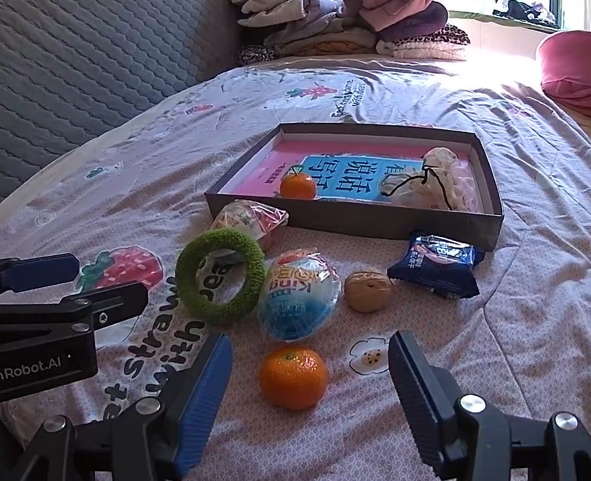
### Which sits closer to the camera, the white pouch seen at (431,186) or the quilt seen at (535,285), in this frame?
The quilt

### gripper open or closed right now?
The gripper is open.

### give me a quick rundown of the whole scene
A gripper is over a bed covered with a strawberry-print sheet. Several small items lie on it, including an orange fruit, a green fuzzy ring, a brown walnut-like object and some wrapped snacks, with a shallow dark-rimmed tray behind them. Folded bedding is piled up in the background.

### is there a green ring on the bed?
Yes, a fuzzy green one.

